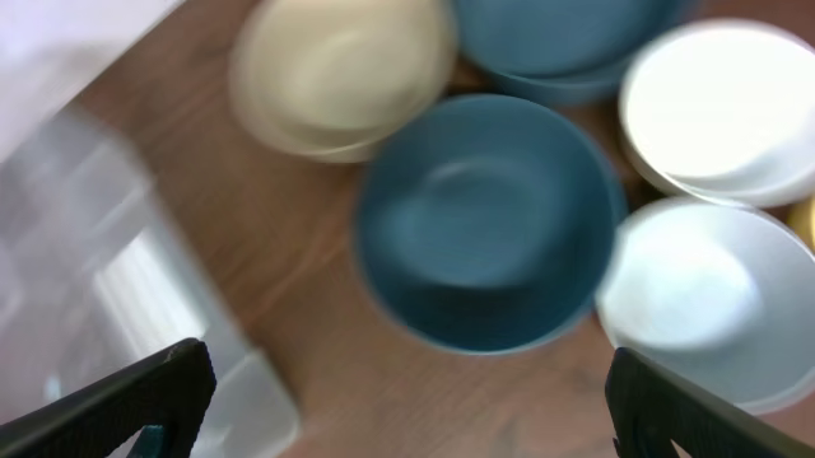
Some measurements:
Prompt: To get to the white bowl at (706, 294), what vertical direction in the photo does the blue bowl at (490, 211) need to move in?
Response: down

Prompt: Estimate the width of the blue bowl at (490, 211): is it below 0.24 m? Reply YES or NO.
Response: YES

Prompt: If the blue bowl at (490, 211) were picked up and set down at the white bowl at (706, 294), which way would it have moved across the image: left or right?
Response: right

